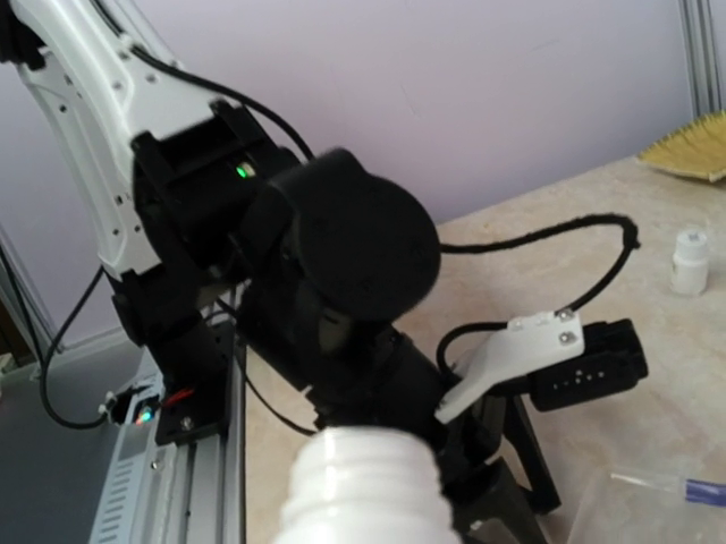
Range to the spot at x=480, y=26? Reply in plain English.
Estimated at 27.7 in.
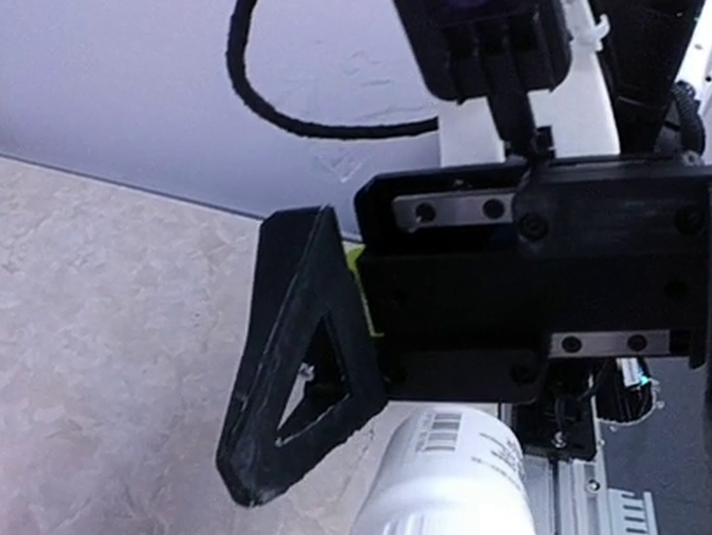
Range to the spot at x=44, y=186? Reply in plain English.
Estimated at 25.7 in.
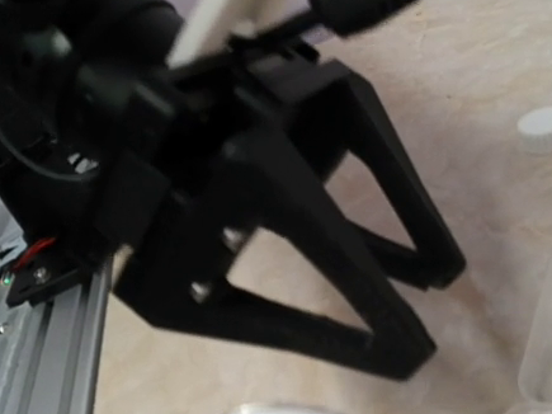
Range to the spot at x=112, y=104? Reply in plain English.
Estimated at 7.2 in.
